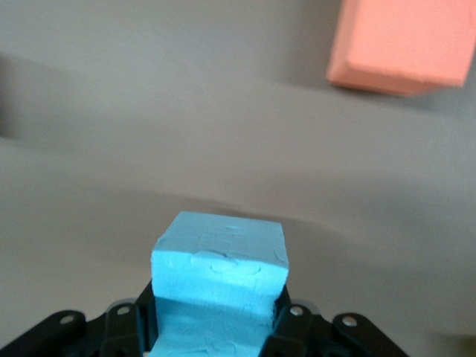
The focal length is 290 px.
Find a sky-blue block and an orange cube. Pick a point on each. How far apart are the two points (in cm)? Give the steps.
Sky-blue block: at (220, 267), depth ~ 11.9 cm
Orange cube: at (400, 47), depth ~ 14.8 cm
Difference across the image ~ 13.9 cm
Depth difference = 14.8 - 11.9 = 2.9 cm
Total distance = sqrt(difference across the image**2 + depth difference**2) = sqrt(13.9**2 + 2.9**2) = 14.2 cm
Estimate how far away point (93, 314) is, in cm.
26.3
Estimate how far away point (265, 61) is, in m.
0.21
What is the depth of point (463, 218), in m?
0.21
